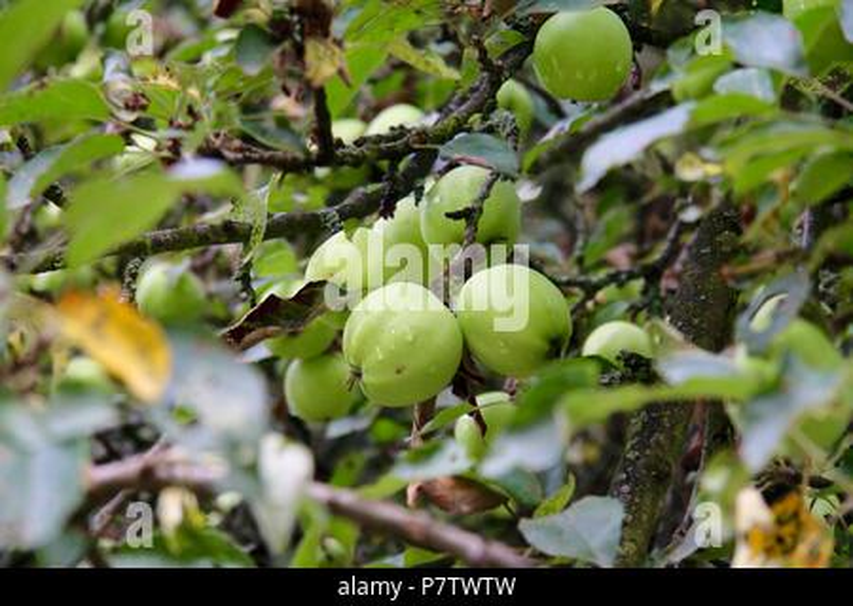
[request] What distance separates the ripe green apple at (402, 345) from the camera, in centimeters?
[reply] Somewhere near 106.3 centimeters.
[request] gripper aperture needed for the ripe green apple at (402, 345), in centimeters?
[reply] About 6.8 centimeters across.
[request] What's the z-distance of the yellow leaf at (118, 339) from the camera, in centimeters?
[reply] That's 72.7 centimeters.
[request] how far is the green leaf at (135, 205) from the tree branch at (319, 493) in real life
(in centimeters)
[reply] Approximately 13.5 centimeters.
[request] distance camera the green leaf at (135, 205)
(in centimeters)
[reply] Its depth is about 74.7 centimeters.
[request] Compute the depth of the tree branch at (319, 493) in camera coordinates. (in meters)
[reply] The tree branch at (319, 493) sits about 0.746 meters away.
